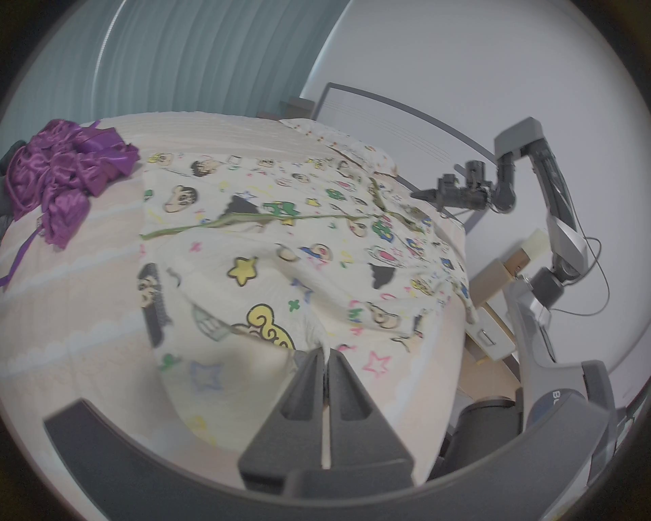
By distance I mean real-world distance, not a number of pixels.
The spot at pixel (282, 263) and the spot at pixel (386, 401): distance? The vector from the spot at pixel (282, 263) to the spot at pixel (386, 401) has a length of 0.131m.
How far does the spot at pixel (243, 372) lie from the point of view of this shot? The spot at pixel (243, 372) sits 0.087m from the camera.
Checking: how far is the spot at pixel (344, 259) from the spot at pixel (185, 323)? The straight-line distance between the spot at pixel (344, 259) and the spot at pixel (185, 323) is 0.166m.
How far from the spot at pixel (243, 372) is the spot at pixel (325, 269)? The spot at pixel (243, 372) lies at a distance from the spot at pixel (325, 269) of about 0.114m.
